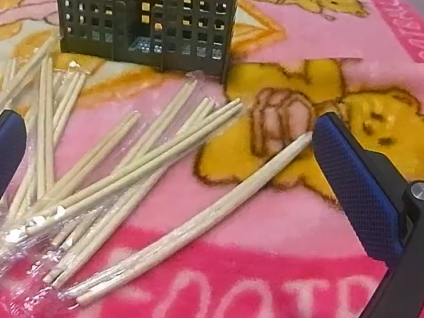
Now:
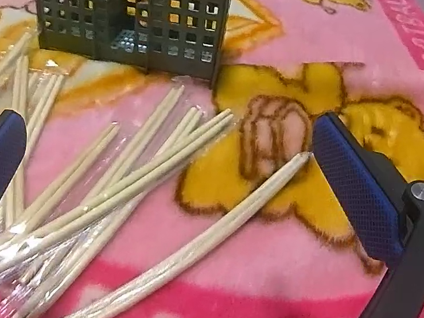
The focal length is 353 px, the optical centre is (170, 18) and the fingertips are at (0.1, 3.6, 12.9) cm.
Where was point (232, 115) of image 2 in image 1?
[241, 103]
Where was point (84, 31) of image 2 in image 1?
[104, 35]
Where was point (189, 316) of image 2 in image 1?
[210, 273]
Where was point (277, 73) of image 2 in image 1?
[281, 68]
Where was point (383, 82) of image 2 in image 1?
[381, 75]
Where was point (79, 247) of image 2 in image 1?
[107, 213]
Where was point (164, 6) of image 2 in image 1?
[178, 9]
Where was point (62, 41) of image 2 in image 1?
[83, 45]
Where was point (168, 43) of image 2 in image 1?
[182, 43]
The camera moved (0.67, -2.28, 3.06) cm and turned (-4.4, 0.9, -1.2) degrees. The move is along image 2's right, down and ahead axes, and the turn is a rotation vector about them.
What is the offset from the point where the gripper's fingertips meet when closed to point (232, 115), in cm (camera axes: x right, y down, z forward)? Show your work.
Match in image 1: (241, 103)
Lens distortion: small
With the camera's turn undone = (241, 103) rotated by (4.4, -0.9, 1.2) degrees = (233, 76)
Shift in y = 76 − 115 = -39 px
Pixels from centre = 76 − 18 = 58 px
Depth = (focal length × move down − pixels from centre × move ahead) ÷ shift = (353 × (-2.28) − 58 × 3.06) ÷ (-39) = (-804.84 − 177.48) ÷ (-39) = -982.32 ÷ (-39) = 25.2 cm
Right of the camera ≈ 4.6 cm
Down from the camera ≈ 7.2 cm
Offset = (right, down, depth) − fingertips = (4.6, 7.2, 25.2) − (0.1, 3.6, 12.9) = (4.5, 3.6, 12.3) cm
Between the fingers? no
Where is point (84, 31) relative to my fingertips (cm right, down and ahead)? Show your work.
Match in image 1: (104, 35)
Lens distortion: small
With the camera's turn undone = (104, 35) rotated by (4.4, -0.9, 1.2) degrees = (98, 6)
Shift in y = 6 − 31 = -25 px
Pixels from centre = 6 − 18 = -12 px
Depth = (focal length × move down − pixels from centre × move ahead) ÷ shift = (353 × (-2.28) − (-12) × 3.06) ÷ (-25) = (-804.84 − (-36.72)) ÷ (-25) = -768.12 ÷ (-25) = 30.7 cm
Right of the camera = (x − centre x) × depth ÷ focal length = (84 − 170) × 30.7 ÷ 353 = -7.5 cm
Down from the camera = (y − centre y) × depth ÷ focal length = (31 − 18) × 30.7 ÷ 353 = 1.1 cm
Offset = (right, down, depth) − fingertips = (-7.5, 1.1, 30.7) − (0.1, 3.6, 12.9) = (-7.6, -2.5, 17.8) cm
Between the fingers? no
